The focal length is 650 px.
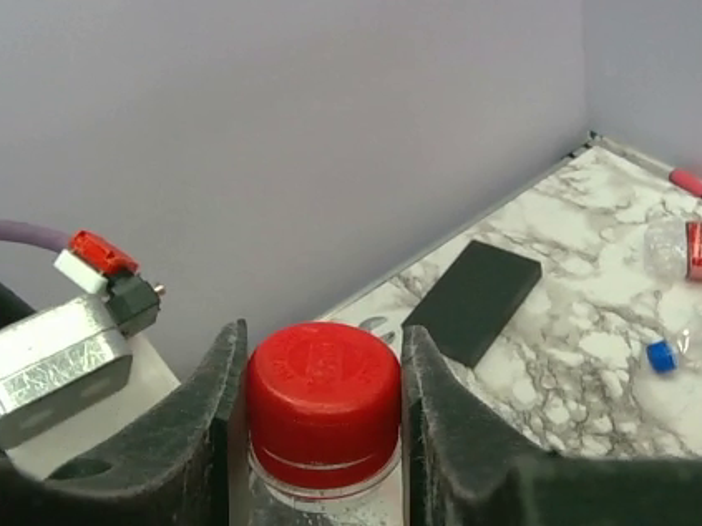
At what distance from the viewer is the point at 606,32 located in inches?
33.27

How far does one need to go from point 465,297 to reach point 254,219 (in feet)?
0.886

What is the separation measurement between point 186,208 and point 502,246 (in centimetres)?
40.5

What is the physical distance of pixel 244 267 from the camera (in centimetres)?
81.0

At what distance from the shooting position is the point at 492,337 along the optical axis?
29.42 inches

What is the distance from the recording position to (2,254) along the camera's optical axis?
0.658 m

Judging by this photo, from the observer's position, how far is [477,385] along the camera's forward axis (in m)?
0.719

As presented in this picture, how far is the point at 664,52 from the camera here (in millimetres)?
782

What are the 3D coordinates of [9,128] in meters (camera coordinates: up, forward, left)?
(0.124, 0.600, 0.315)

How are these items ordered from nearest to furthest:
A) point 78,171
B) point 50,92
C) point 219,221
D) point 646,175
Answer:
point 50,92
point 78,171
point 219,221
point 646,175

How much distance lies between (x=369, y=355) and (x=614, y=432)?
5.6 centimetres

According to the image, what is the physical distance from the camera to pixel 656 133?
2.863 feet

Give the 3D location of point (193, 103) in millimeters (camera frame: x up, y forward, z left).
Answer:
(164, 672, 162)

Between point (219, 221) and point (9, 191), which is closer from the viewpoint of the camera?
point (9, 191)

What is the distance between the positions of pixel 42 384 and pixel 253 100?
22.16 inches

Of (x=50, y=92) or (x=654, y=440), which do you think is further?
(x=50, y=92)

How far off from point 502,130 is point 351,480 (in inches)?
32.90

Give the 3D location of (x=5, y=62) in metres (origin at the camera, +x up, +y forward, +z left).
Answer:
(0.176, 0.570, 0.303)

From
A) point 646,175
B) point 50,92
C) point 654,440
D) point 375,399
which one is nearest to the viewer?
point 654,440

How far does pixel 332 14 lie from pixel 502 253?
0.352 meters

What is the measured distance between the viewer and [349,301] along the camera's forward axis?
0.891 meters

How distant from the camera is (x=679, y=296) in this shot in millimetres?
723
